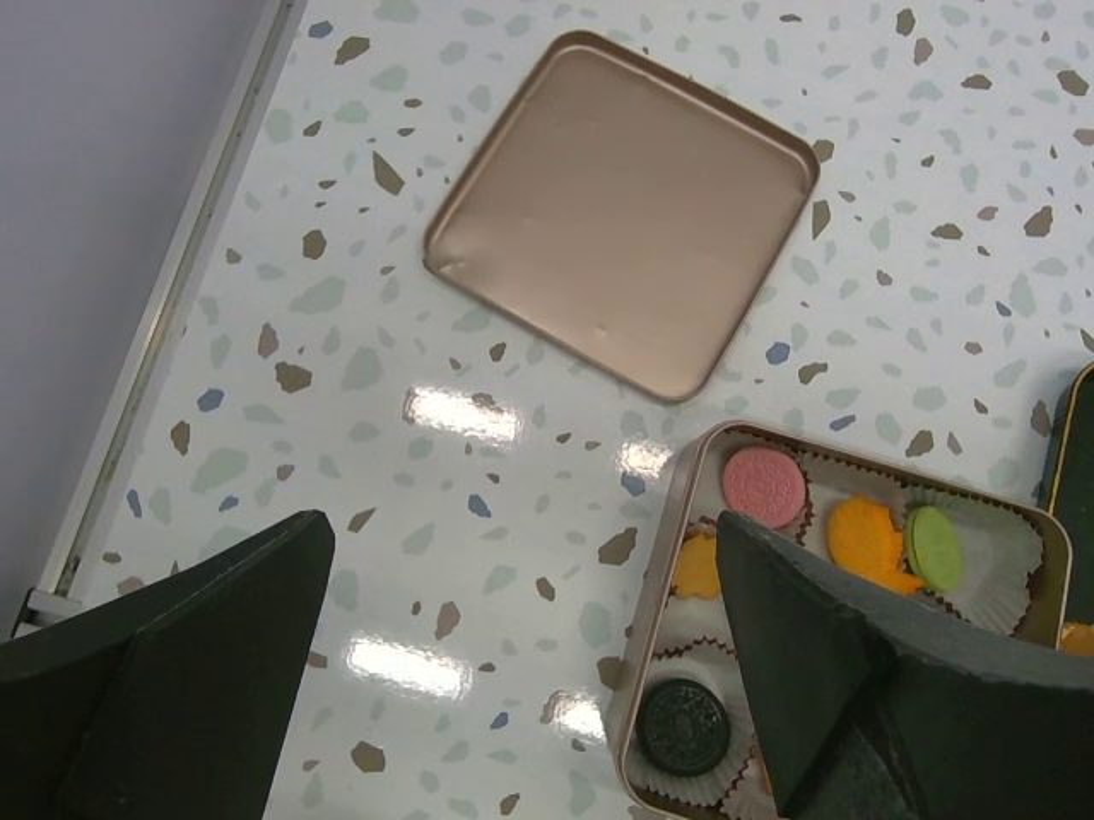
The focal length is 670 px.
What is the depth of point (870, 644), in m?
0.08
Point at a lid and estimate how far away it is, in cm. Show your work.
Position in the image: (621, 214)
Opposite edges: (488, 135), (760, 286)
Span in pixels = sqrt((760 - 488)**2 + (286 - 135)**2) = 311 px
True span ~ 19.0 cm
Depth = focal length * true span / span in pixels = 670 * 19.0 / 311 = 40.9 cm
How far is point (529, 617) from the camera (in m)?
0.36
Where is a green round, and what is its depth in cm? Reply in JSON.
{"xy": [681, 716], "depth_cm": 33.5}
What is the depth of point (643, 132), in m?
0.41
